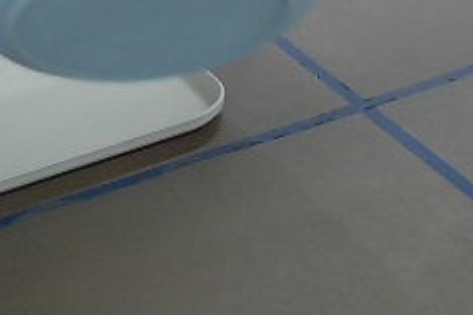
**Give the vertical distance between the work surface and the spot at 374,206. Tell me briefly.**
It's 0.0 centimeters up.

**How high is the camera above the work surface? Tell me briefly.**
The camera is at 31.9 centimeters.

